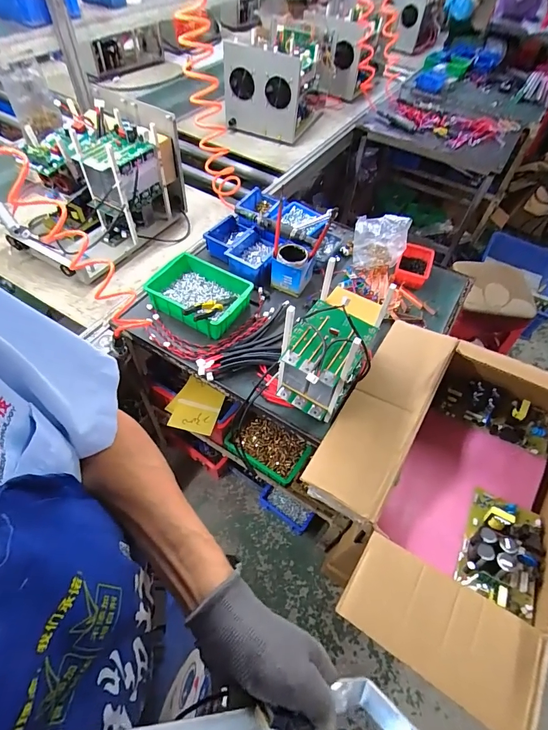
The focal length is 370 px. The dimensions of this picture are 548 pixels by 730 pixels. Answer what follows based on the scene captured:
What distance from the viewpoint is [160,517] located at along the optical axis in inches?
13.25

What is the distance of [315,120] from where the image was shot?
1.671m

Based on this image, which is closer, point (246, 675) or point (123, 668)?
point (246, 675)

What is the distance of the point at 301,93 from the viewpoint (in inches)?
56.99

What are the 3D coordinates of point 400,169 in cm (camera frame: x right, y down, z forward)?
(67.5, -104.2, 197.9)

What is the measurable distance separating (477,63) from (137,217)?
2.026 meters

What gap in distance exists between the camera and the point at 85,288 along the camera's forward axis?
1041 mm

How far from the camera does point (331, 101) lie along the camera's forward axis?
1.631 m

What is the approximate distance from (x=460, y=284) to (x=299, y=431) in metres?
0.688

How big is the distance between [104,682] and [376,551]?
1.628ft

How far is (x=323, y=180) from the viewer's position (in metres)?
2.064

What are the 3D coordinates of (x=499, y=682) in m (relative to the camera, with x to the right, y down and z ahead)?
(0.326, 0.458, 0.537)

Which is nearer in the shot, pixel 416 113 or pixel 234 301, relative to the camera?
pixel 234 301

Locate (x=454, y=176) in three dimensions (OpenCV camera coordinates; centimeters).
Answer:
(91.6, -95.7, 188.3)

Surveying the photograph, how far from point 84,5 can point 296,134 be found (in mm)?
814

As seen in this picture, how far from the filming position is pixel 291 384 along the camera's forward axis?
82.3 centimetres

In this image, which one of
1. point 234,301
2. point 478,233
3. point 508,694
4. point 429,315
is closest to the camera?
point 508,694

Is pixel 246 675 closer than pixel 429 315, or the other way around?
pixel 246 675

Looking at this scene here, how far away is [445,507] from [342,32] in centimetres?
173.9

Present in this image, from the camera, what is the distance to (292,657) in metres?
0.273

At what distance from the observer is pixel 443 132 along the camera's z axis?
1596mm

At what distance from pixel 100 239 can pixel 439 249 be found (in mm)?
1576

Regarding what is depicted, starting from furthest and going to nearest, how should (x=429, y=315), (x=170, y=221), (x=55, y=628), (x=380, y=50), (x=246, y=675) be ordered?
(x=380, y=50)
(x=170, y=221)
(x=429, y=315)
(x=246, y=675)
(x=55, y=628)
